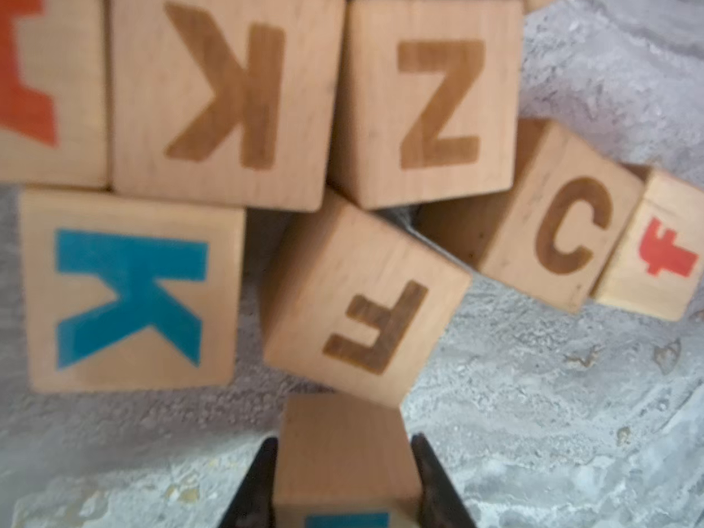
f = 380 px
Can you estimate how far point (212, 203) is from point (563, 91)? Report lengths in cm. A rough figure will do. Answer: 10 centimeters
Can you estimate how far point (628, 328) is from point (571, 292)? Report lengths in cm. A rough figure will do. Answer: 8 centimeters
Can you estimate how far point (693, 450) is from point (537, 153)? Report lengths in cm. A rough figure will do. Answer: 19 centimeters
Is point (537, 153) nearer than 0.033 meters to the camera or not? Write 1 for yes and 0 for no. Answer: 0
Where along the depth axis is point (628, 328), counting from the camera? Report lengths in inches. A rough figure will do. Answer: 5 inches
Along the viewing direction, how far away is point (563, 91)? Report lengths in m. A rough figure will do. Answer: 0.10 meters
